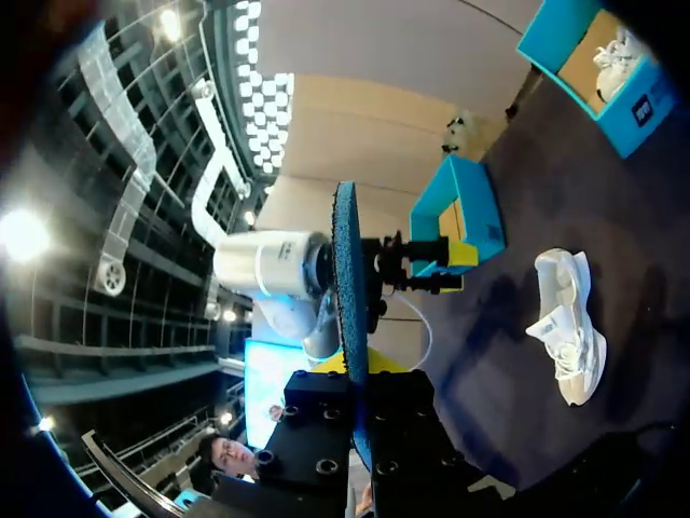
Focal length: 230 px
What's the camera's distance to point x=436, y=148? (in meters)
2.31 m
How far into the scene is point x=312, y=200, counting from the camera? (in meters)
2.03 m
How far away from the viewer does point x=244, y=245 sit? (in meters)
0.31 m
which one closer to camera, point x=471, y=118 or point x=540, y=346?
point x=540, y=346
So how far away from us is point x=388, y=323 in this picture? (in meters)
2.06 m
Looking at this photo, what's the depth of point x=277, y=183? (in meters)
2.07 m
